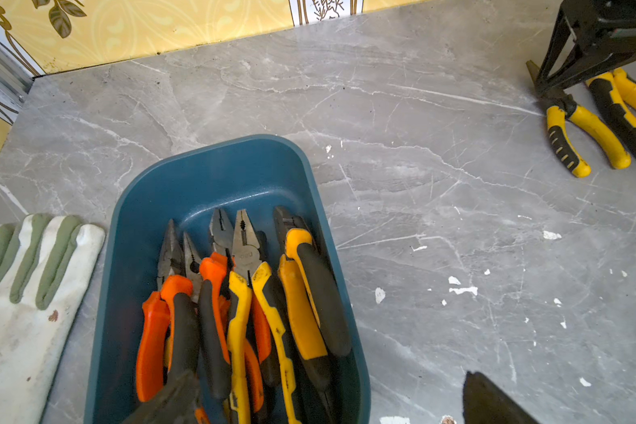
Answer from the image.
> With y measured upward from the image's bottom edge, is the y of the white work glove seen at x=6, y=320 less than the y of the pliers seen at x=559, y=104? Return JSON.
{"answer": "yes"}
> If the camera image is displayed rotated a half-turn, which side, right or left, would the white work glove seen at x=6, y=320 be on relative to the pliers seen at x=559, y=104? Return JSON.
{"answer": "right"}
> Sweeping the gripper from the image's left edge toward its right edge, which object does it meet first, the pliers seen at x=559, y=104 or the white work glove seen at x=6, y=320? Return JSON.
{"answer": "the white work glove"}
